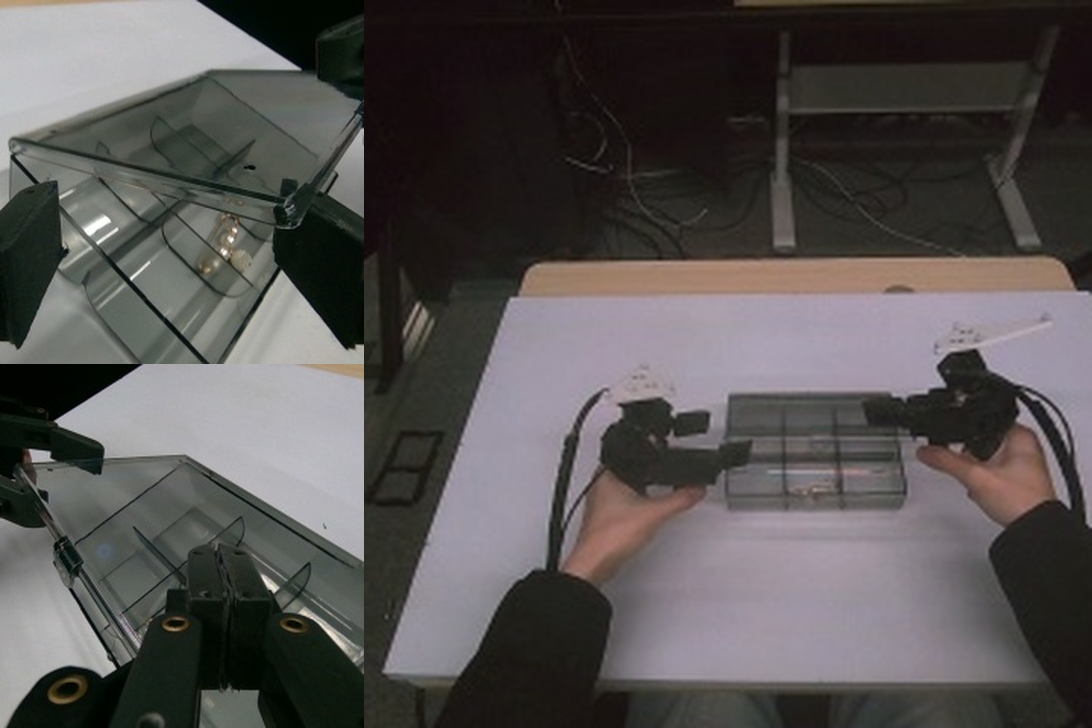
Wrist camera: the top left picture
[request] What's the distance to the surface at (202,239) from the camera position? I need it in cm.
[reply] The depth is 21.6 centimetres.
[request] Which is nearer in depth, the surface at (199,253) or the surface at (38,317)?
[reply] That would be the surface at (38,317).
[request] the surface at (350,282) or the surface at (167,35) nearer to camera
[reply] Looks like the surface at (350,282).
